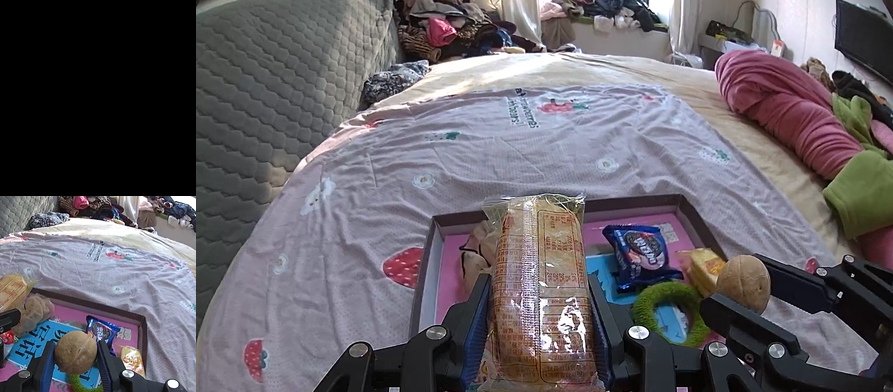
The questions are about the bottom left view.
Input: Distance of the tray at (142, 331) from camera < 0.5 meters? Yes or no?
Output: Yes.
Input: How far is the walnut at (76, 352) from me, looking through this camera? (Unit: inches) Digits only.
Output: 3.9
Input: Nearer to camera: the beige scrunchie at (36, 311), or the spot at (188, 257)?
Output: beige scrunchie at (36, 311)
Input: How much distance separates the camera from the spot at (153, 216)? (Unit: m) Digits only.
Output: 2.174
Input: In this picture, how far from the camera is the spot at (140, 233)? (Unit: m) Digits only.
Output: 1.190
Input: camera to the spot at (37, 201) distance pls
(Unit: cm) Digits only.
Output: 104.1
